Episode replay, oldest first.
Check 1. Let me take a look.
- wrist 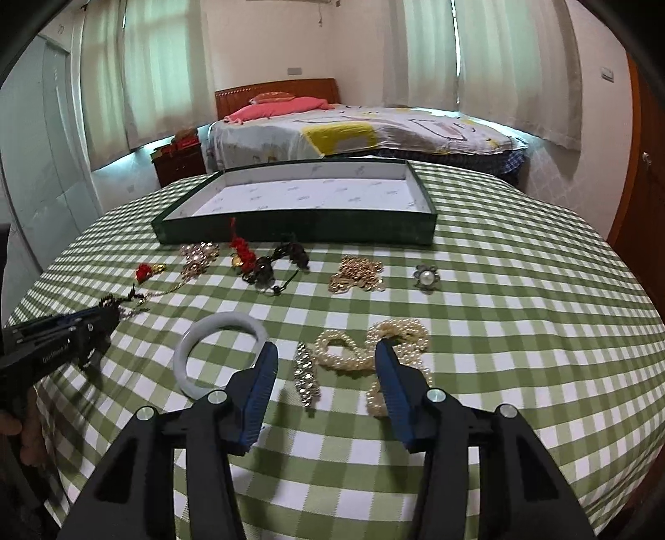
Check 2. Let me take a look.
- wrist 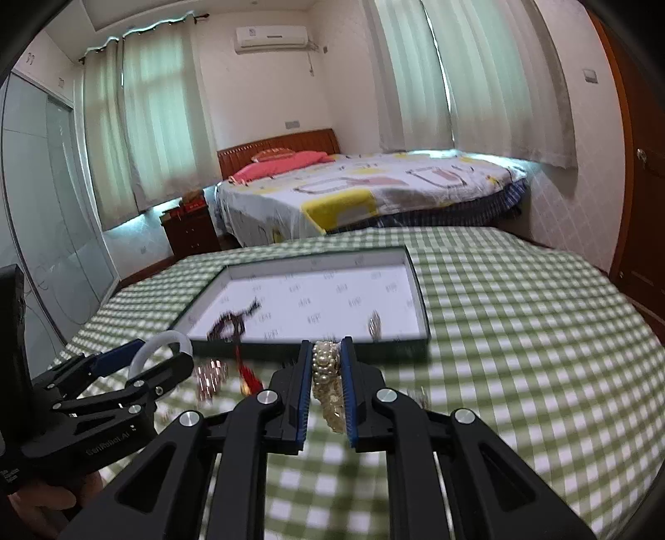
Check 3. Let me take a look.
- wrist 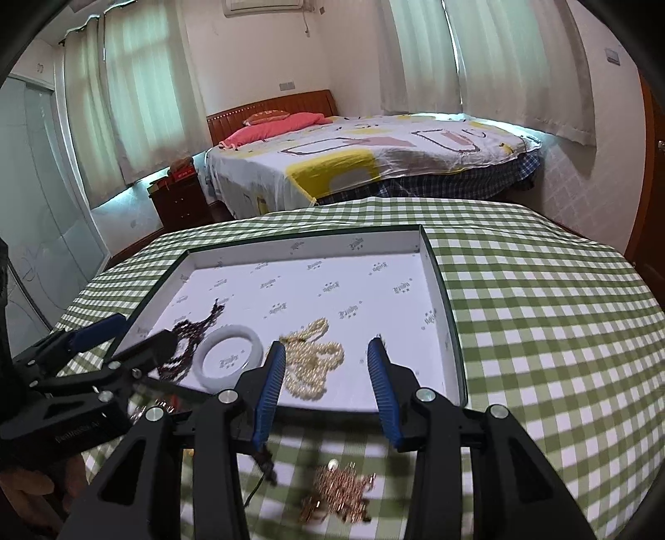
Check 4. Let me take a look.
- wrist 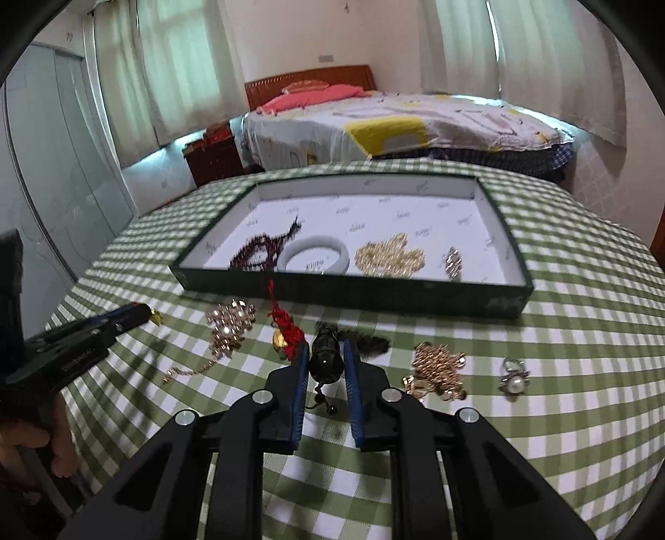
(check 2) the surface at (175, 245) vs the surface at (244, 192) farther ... the surface at (175, 245)
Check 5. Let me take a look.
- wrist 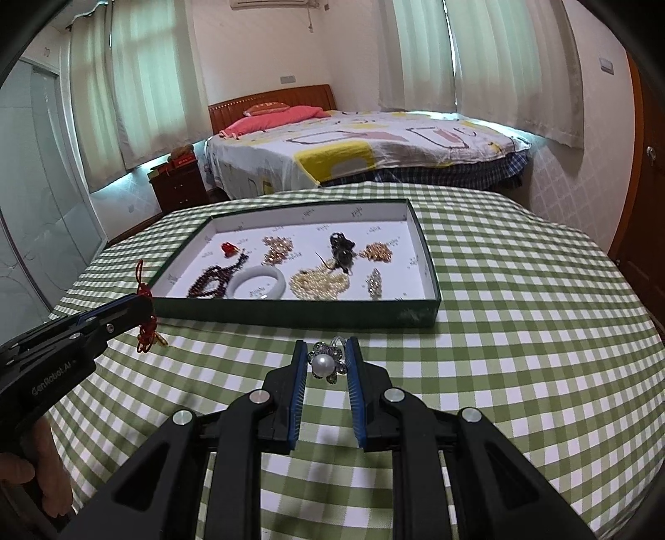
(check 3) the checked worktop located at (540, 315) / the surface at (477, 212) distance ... 27.5 centimetres
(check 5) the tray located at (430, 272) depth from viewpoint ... 22.5 centimetres
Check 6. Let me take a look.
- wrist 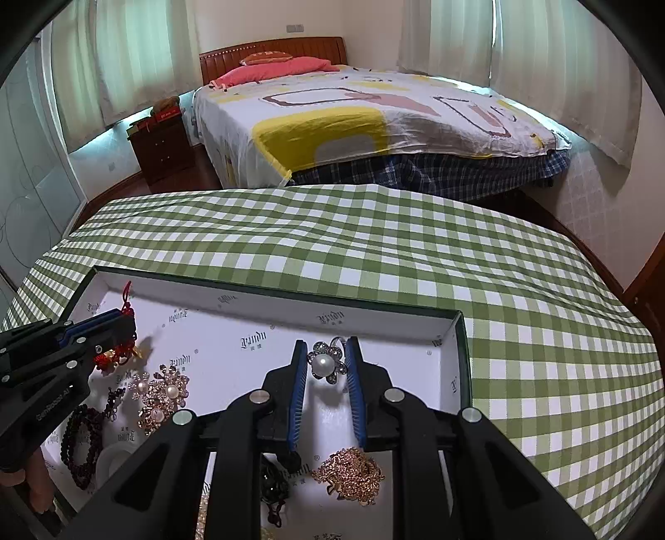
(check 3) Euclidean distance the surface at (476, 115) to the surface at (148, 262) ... 178.4 centimetres
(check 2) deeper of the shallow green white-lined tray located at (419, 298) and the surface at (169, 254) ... the surface at (169, 254)
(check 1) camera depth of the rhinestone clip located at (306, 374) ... 14.0 centimetres
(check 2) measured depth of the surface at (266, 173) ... 200.0 centimetres
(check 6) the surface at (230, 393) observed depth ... 14.2 centimetres
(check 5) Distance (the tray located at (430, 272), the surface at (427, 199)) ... 31.2 centimetres
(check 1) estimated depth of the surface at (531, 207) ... 31.7 centimetres
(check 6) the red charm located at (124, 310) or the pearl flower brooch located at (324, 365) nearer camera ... the pearl flower brooch
